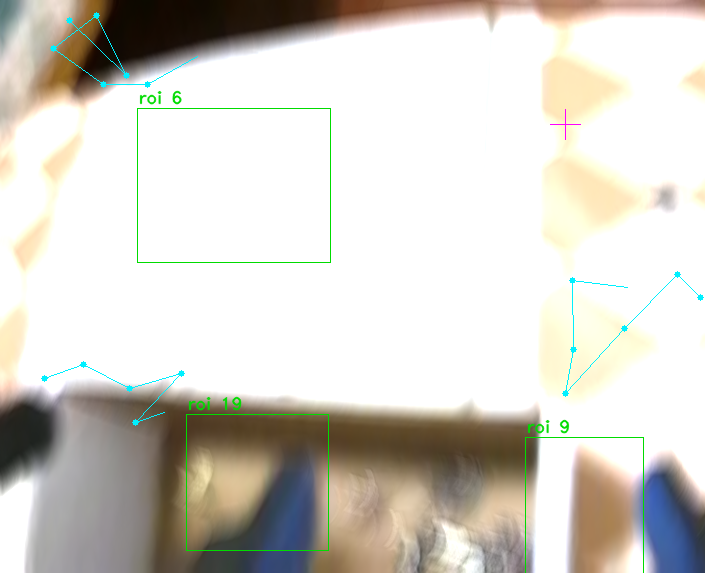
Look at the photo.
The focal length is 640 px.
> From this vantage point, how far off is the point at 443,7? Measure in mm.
949
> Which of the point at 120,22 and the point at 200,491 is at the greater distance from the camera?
point at 120,22
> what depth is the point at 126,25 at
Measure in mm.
1240
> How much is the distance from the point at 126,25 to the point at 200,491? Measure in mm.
1247
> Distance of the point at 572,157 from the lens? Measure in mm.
254
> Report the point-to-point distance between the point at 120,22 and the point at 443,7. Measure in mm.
728
